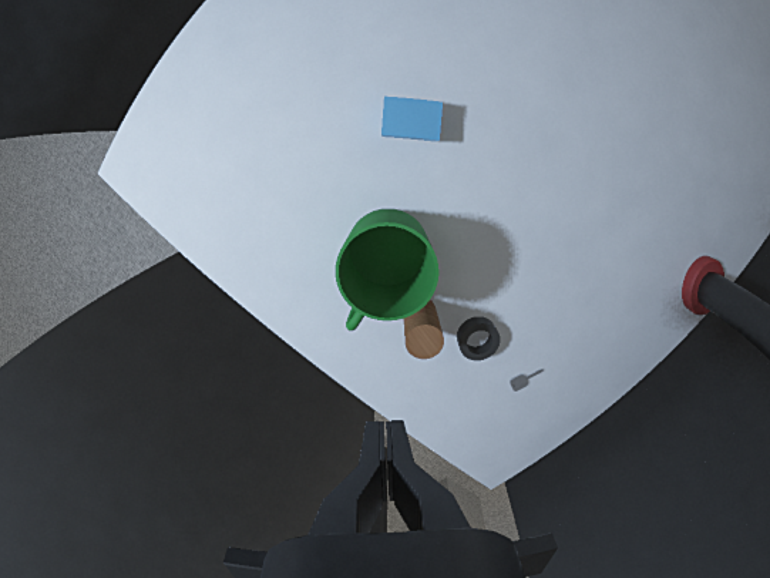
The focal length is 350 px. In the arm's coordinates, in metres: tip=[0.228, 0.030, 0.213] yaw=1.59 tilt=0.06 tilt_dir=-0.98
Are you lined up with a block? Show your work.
Block: at (412, 118)
Going straight down, the gripper lands at: (390, 250)
Offset right in the picture ~ 0.026 m
Offset up in the picture ~ 0.139 m
Picture right, in the arm's axes = (cos(yaw), sin(yaw)) = (cos(1.59), sin(1.59)) = (-0.019, 1.000)
Picture up, in the arm's axes = (-sin(yaw), cos(yaw)) = (-1.000, -0.019)
Move = offset right * picture right + offset up * picture up = 0.026 * (-0.019, 1.000) + 0.139 * (-1.000, -0.019) = (-0.139, 0.023) m
Target = tip + move = (0.228, 0.030) + (-0.139, 0.023) = (0.089, 0.053) m
Distance to move = sqrt((-0.139)**2 + 0.023**2) = 0.141 m
Lined up (within 0.02 m)? 0.141 >= 0.02, so no
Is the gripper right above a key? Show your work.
Key: at (523, 380)
Going straight down, the gripper lands at: (390, 250)
Offset right in the picture ~ 0.177 m
Offset up in the picture ~ -0.180 m
Picture right, in the arm's axes = (cos(yaw), sin(yaw)) = (cos(1.59), sin(1.59)) = (-0.019, 1.000)
Picture up, in the arm's axes = (-sin(yaw), cos(yaw)) = (-1.000, -0.019)
Move = offset right * picture right + offset up * picture up = 0.177 * (-0.019, 1.000) + (-0.180) * (-1.000, -0.019) = (0.177, 0.180) m
Target = tip + move = (0.228, 0.030) + (0.177, 0.180) = (0.405, 0.210) m
Distance to move = sqrt(0.177**2 + 0.180**2) = 0.252 m
Lined up (within 0.02 m)? 0.252 >= 0.02, so no
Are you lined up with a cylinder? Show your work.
Cylinder: at (423, 332)
Going straight down, the gripper lands at: (390, 250)
Offset right in the picture ~ 0.031 m
Offset up in the picture ~ -0.064 m
Picture right, in the arm's axes = (cos(yaw), sin(yaw)) = (cos(1.59), sin(1.59)) = (-0.019, 1.000)
Picture up, in the arm's axes = (-sin(yaw), cos(yaw)) = (-1.000, -0.019)
Move = offset right * picture right + offset up * picture up = 0.031 * (-0.019, 1.000) + (-0.064) * (-1.000, -0.019) = (0.063, 0.032) m
Target = tip + move = (0.228, 0.030) + (0.063, 0.032) = (0.291, 0.062) m
Distance to move = sqrt(0.063**2 + 0.032**2) = 0.071 m
Lined up (within 0.02 m)? 0.071 >= 0.02, so no
